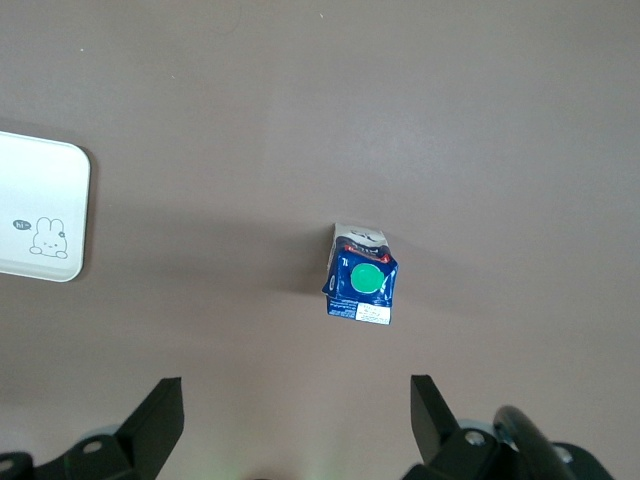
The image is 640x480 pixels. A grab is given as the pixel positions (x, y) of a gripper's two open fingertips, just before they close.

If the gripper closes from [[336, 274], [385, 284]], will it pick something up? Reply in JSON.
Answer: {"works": false, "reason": "too_narrow"}

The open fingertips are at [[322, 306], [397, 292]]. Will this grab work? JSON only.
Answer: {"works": true}

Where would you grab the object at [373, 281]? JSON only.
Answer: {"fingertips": [[322, 272], [399, 285]]}

